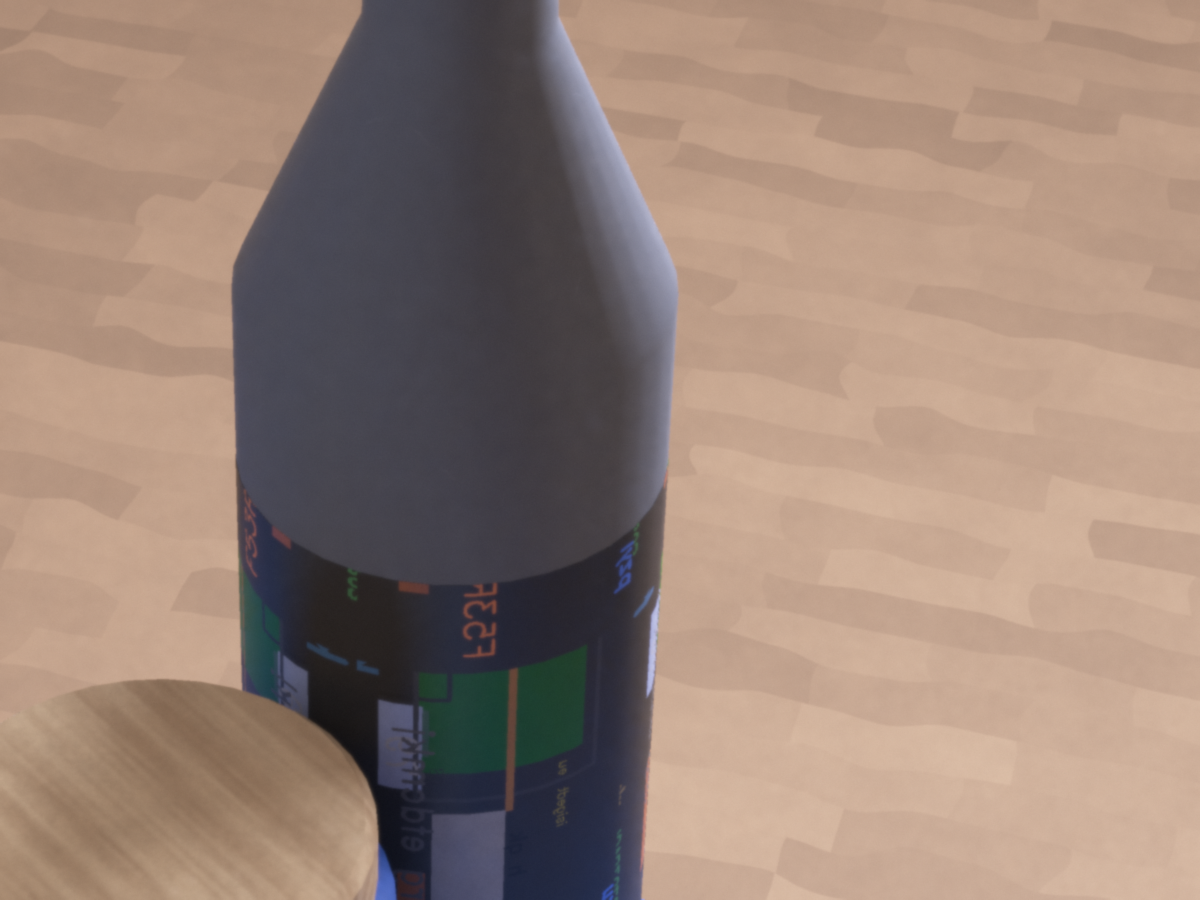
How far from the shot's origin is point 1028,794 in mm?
1962

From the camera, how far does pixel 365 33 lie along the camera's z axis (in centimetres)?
58.6

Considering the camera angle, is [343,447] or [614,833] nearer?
[343,447]

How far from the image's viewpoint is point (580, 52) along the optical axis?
2557 millimetres

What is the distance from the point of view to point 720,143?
2.47 m

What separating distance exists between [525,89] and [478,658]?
10.2 centimetres

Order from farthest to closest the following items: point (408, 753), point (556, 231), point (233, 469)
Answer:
point (233, 469) > point (408, 753) > point (556, 231)

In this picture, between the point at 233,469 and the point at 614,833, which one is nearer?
the point at 614,833

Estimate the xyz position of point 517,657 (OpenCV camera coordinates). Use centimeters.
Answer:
(-1.4, 3.6, 62.6)

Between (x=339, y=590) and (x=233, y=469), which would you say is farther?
(x=233, y=469)

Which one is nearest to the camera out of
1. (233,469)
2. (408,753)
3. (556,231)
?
(556,231)

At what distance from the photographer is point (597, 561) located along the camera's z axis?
24.53 inches

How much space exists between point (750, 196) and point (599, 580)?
1805 mm

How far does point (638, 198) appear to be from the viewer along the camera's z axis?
613 millimetres

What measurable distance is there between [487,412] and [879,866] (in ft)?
4.43

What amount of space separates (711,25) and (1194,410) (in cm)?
52.8

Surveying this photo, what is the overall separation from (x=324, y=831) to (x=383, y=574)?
4.4 cm

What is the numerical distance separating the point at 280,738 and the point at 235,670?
4.595 feet

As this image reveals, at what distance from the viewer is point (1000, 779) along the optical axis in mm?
1971

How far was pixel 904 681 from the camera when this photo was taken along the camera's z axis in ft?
6.67

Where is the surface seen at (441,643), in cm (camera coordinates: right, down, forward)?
(-2.7, 3.3, 62.1)

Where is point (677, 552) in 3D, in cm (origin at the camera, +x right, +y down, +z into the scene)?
(4.5, 5.9, 211.6)

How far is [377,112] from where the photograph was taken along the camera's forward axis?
584mm
